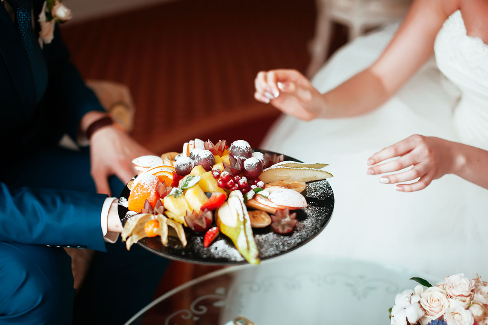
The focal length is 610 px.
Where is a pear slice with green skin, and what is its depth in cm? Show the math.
Position in the image: (238, 226)
Edge pixels: (229, 194), (253, 263)
Size in pixels = √((253 − 229)² + (263 − 194)²) = 73 px
True size ≈ 10.1 cm
Depth = focal length × true size / size in pixels = 610 × 10.1 / 73 = 84.4 cm
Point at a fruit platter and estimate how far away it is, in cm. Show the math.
Position in the image: (223, 203)
Edge pixels: (119, 206), (333, 200)
Size in pixels = √((333 − 119)² + (206 − 200)²) = 214 px
True size ≈ 30.8 cm
Depth = focal length × true size / size in pixels = 610 × 30.8 / 214 = 87.8 cm
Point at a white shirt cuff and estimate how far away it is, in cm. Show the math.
Position in the image: (105, 220)
Edge pixels: (105, 198), (109, 242)
Size in pixels = √((109 − 105)² + (242 − 198)²) = 44 px
True size ≈ 7.3 cm
Depth = focal length × true size / size in pixels = 610 × 7.3 / 44 = 101.2 cm
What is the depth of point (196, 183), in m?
0.867
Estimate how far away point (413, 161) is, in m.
0.926
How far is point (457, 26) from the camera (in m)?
1.123
